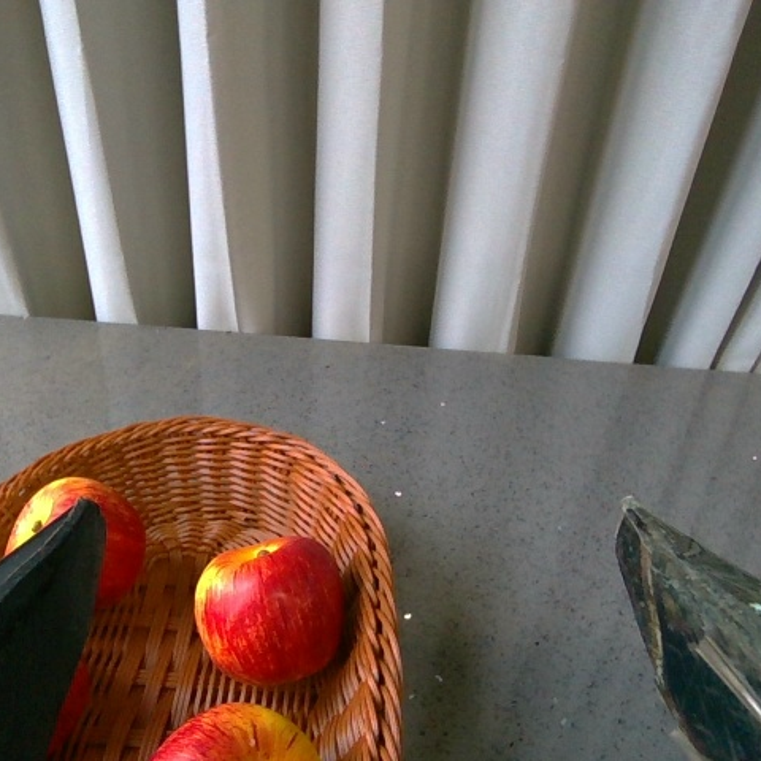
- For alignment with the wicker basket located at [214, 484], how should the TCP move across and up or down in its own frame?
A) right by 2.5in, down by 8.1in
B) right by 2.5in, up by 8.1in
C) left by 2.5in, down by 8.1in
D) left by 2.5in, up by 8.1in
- C
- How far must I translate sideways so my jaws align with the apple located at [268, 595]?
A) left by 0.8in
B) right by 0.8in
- A
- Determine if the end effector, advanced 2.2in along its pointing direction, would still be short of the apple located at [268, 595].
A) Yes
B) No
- A
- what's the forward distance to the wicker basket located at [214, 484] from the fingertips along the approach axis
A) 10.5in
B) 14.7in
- A
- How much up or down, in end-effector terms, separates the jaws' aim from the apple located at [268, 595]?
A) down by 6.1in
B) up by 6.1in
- A
